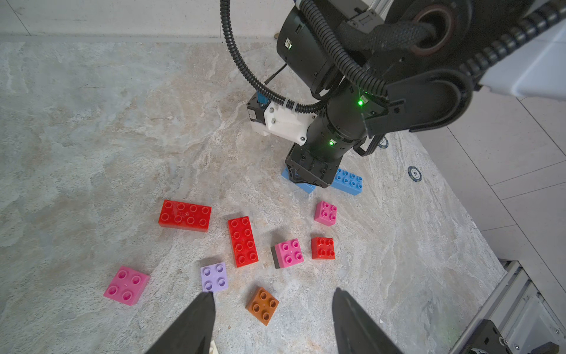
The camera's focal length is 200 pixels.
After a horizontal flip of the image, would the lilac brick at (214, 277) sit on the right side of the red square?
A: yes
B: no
A
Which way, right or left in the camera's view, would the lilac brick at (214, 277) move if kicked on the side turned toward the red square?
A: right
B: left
B
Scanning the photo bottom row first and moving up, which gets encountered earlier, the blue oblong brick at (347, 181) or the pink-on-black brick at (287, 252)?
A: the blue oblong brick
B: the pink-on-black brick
B
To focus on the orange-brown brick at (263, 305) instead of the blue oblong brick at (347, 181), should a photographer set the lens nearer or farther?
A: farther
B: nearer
B
